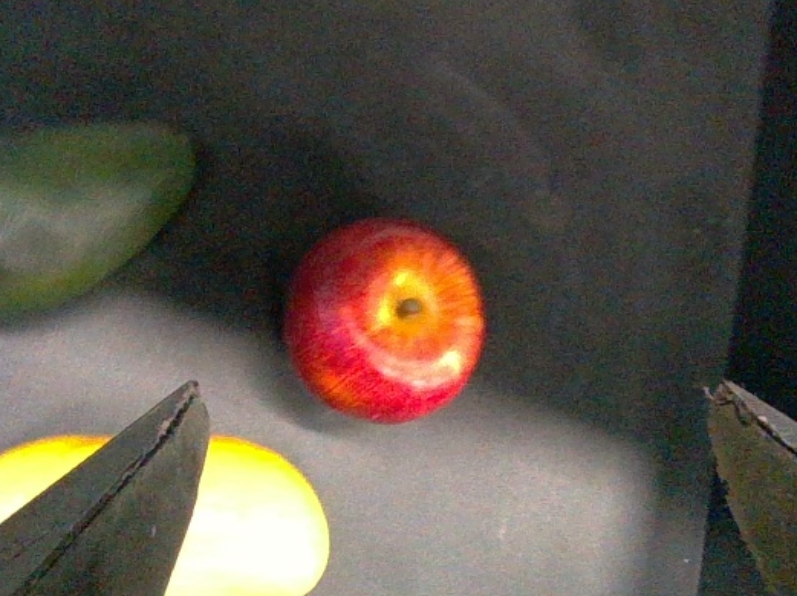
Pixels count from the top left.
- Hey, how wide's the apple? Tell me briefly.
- Something like 7.7 cm.
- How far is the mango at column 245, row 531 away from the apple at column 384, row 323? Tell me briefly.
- 8.3 cm
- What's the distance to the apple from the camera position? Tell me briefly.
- Estimated at 21.9 cm.
